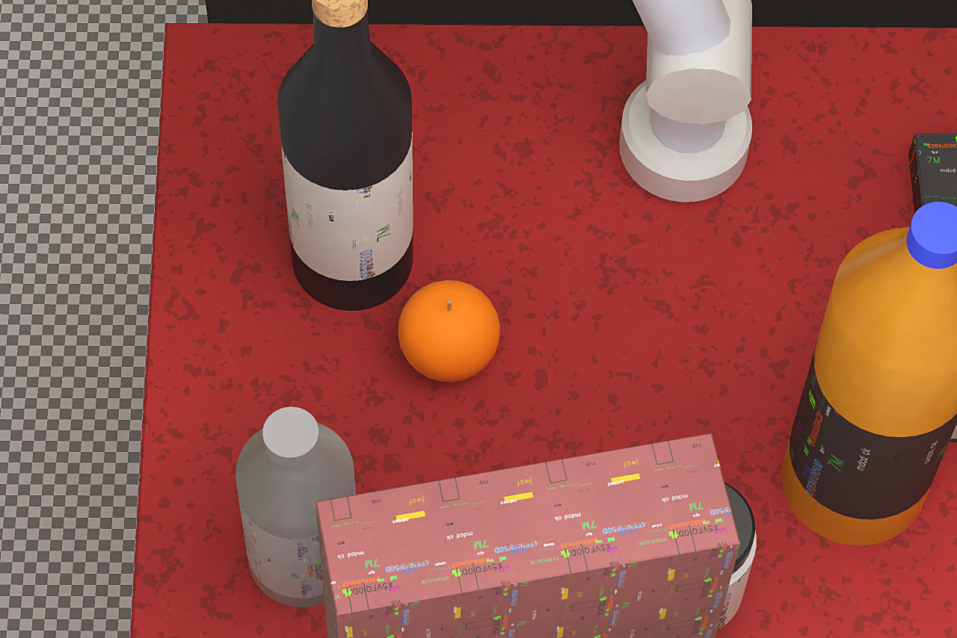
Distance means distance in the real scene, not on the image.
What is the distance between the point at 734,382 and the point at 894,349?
26.8 centimetres

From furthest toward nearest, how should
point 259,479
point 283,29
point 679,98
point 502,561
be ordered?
point 283,29 → point 679,98 → point 259,479 → point 502,561

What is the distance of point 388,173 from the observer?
155.9cm

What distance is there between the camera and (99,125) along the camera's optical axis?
258.3 centimetres

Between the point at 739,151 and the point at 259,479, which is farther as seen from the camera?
the point at 739,151

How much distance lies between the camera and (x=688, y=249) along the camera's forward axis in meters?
1.715

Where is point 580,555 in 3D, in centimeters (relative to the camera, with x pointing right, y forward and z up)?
(4.9, 130.3, -11.3)

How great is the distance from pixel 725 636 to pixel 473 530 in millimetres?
335

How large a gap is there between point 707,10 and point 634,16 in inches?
26.23

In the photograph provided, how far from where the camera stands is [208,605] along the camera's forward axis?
1.600m

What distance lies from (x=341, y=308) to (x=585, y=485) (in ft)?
1.325

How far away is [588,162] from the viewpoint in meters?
1.743

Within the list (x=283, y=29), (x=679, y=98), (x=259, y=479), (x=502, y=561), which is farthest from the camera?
(x=283, y=29)

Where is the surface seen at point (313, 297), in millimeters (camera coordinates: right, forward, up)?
(-102, 1693, 13)

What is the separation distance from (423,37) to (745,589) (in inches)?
16.98

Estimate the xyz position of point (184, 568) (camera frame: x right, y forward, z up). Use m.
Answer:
(-0.174, 1.610, -0.148)

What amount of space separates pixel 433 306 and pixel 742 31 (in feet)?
0.810

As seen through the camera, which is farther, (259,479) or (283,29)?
(283,29)

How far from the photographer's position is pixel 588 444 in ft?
5.420

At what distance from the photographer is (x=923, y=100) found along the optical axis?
1.768 metres

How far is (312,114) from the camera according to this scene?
1512 millimetres

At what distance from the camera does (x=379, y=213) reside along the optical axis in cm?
159.1

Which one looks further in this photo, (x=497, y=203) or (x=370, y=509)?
(x=497, y=203)
